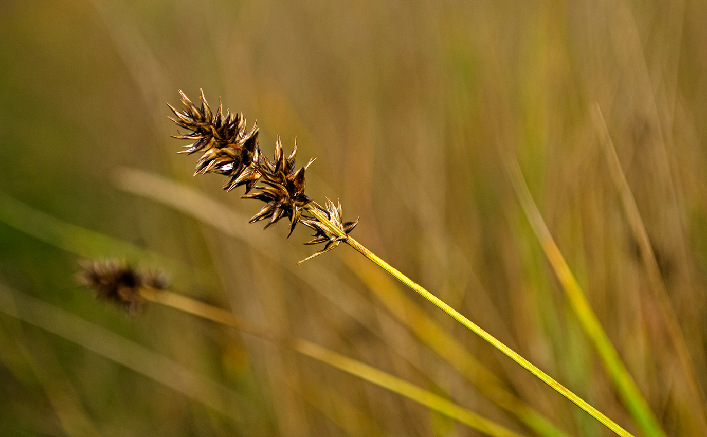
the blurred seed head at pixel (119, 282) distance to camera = 120 mm
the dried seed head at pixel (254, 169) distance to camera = 76 mm
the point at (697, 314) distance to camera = 160 mm
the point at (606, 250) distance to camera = 178 mm
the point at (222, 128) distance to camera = 76 mm
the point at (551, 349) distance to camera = 161 mm
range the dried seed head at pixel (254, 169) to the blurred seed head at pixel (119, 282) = 62 mm
